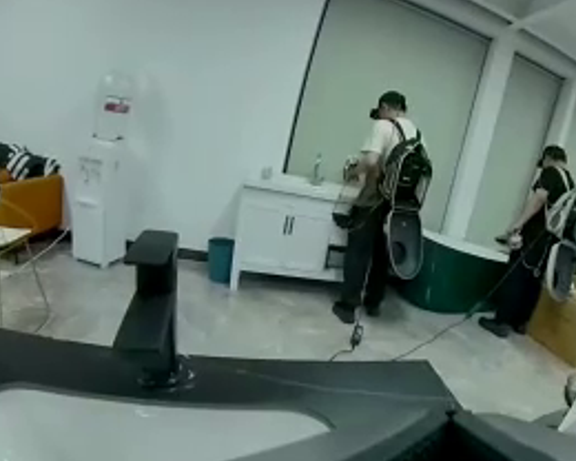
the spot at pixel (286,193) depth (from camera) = 2.36 metres
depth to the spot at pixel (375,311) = 2.33 metres
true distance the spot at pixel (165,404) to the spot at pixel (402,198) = 1.79 metres
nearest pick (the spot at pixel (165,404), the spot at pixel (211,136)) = the spot at pixel (165,404)
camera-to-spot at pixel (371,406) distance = 0.40 metres
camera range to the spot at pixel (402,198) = 1.94 metres
